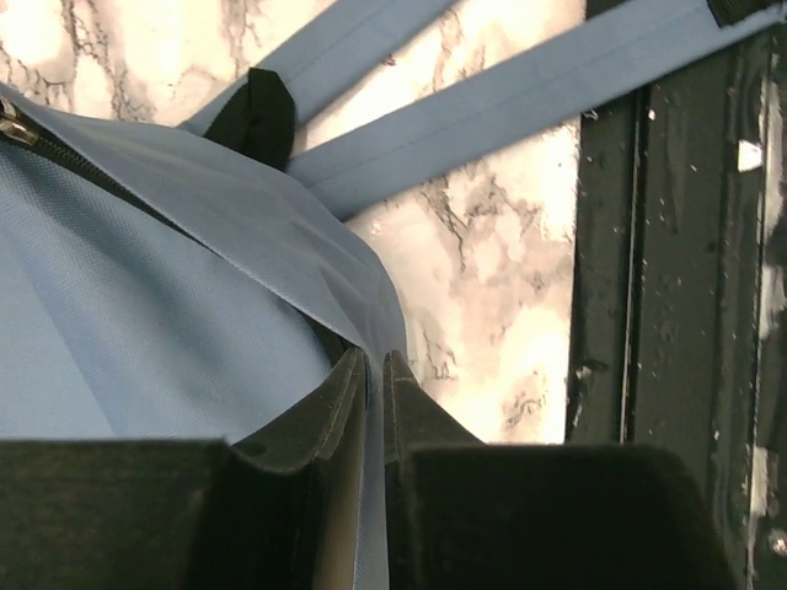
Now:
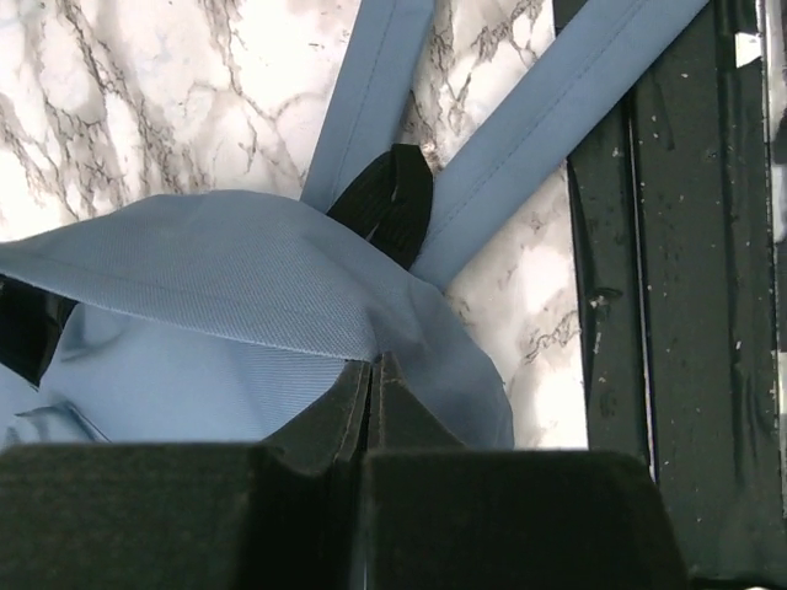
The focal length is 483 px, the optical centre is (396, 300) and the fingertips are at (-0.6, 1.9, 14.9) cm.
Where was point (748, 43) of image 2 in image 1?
[750, 152]
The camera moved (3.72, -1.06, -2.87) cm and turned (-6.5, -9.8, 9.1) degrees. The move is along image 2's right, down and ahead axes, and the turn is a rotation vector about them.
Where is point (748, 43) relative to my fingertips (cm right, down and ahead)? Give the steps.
In image 1: (750, 152)
Lens distortion: small
Without the rotation = (750, 152) rotated by (6.5, 9.8, -9.1) degrees = (881, -15)
Disparity in x = 881 - 748 = 133 px
Pixels from centre = 881 - 396 = 485 px
Depth = (focal length × move right - pixels from centre × move ahead) / disparity = (483 × 3.72 - 485 × (-2.87)) / 133 = (1796.76 - (-1391.95)) / 133 = 3188.71 / 133 = 24.0 cm
Right of the camera ≈ 17.7 cm
Down from the camera ≈ -13.0 cm
Offset = (right, down, depth) - fingertips = (17.7, -13.0, 24.0) - (-0.6, 1.9, 14.9) = (18.3, -14.9, 9.1) cm
Between the fingers? no
